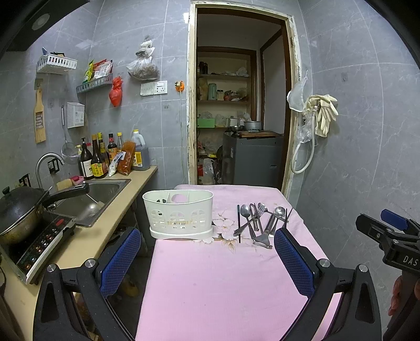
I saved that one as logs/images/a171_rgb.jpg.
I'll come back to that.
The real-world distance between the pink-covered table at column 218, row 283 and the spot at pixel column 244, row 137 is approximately 124.5 centimetres.
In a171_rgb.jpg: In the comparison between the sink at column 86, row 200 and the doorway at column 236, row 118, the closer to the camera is the sink.
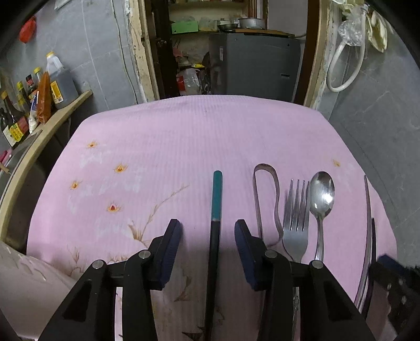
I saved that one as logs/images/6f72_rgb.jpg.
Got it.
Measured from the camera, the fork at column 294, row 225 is 11.9 centimetres away.
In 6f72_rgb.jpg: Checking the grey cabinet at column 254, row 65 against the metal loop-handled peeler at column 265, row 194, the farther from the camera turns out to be the grey cabinet.
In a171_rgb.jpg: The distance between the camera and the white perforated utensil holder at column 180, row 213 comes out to 39.5 centimetres.
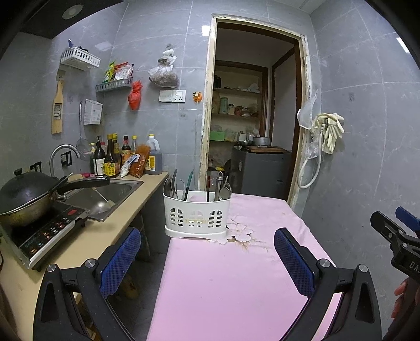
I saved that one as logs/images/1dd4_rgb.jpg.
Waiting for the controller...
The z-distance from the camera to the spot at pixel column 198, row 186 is 110.6 centimetres.
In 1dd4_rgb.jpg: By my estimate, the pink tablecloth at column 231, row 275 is 33.1 centimetres from the camera.
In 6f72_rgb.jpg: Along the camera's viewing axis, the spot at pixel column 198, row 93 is 132.6 centimetres out.
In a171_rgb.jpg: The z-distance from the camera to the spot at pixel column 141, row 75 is 71.5 centimetres.
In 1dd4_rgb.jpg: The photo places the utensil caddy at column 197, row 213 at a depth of 42.1 centimetres.
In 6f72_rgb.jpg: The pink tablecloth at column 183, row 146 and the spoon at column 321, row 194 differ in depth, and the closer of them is the spoon.
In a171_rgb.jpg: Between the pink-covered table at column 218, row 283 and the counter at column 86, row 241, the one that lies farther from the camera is the counter.
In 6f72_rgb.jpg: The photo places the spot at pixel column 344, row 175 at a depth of 15.0 centimetres.
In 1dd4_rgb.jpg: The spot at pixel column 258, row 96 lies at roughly 203.3 centimetres from the camera.
